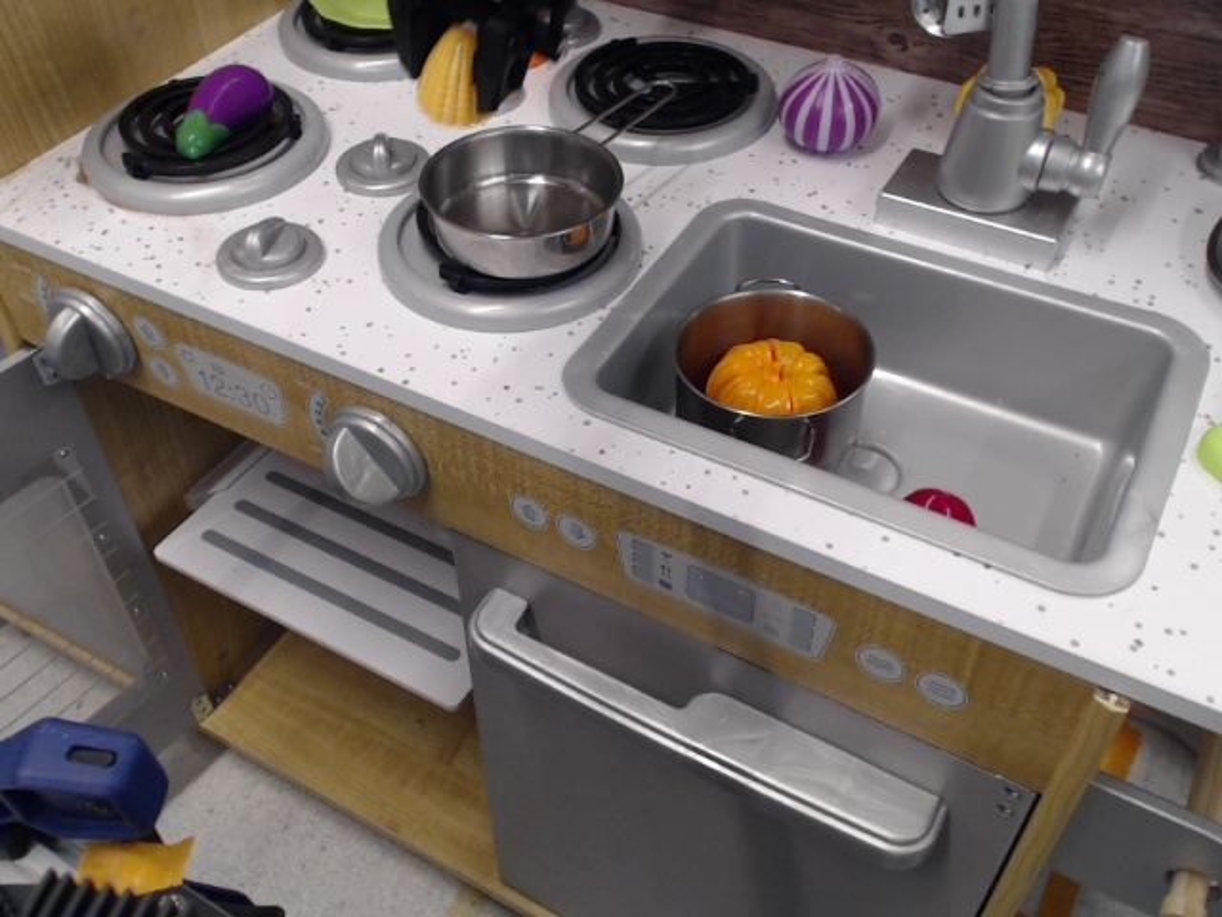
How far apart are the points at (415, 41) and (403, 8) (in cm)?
1.9
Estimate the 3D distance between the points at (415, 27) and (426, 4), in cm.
1.1
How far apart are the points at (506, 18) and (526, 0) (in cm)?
1.5
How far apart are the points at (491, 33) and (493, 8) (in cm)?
1.5
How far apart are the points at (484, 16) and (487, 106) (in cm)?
4.0
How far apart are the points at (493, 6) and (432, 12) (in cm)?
4.1
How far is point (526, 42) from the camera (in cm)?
48.7
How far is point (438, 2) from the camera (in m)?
0.496
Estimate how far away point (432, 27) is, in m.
0.520
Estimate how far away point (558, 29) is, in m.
0.478
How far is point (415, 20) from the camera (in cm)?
50.4
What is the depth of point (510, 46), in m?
0.483
